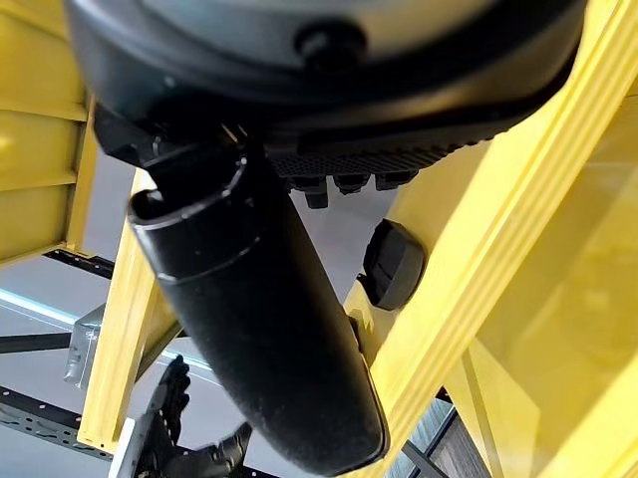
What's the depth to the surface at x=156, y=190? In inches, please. 2.5 in
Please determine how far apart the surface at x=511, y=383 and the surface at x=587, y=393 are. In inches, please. 6.4 in
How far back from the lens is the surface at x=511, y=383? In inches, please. 26.0 in
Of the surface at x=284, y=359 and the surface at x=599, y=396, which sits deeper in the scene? The surface at x=599, y=396
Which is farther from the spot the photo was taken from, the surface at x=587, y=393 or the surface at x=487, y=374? The surface at x=487, y=374
